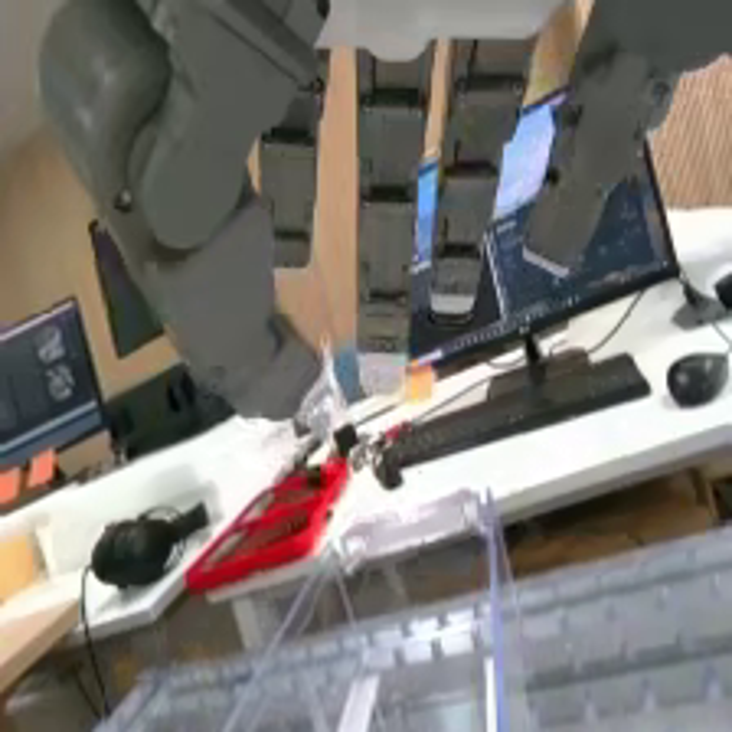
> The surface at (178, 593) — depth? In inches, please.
The surface at (178, 593) sits about 28.7 inches away.
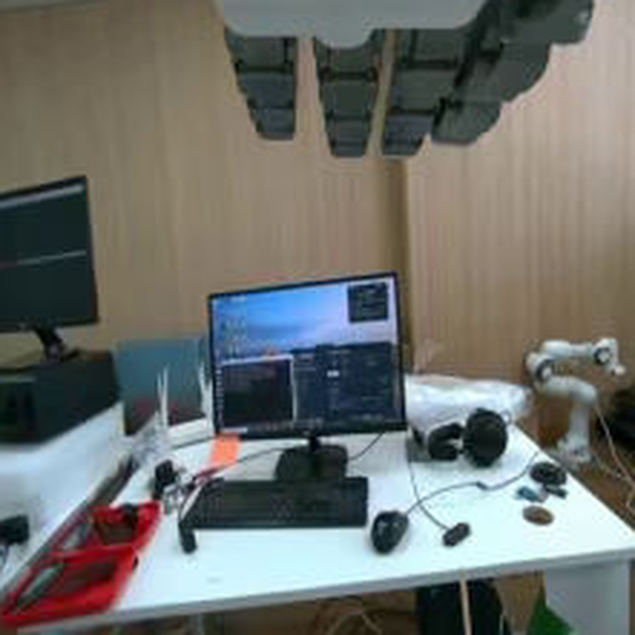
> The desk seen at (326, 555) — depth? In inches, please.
The desk seen at (326, 555) sits about 31.5 inches away.
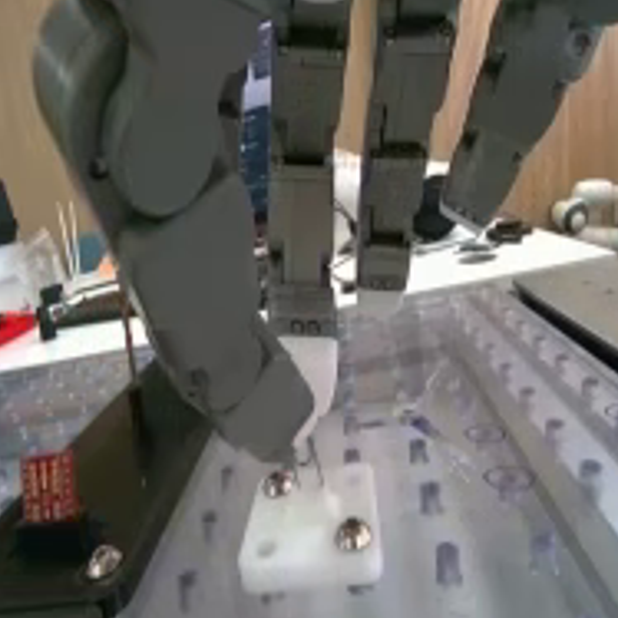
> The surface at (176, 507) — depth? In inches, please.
The surface at (176, 507) sits about 6.6 inches away.
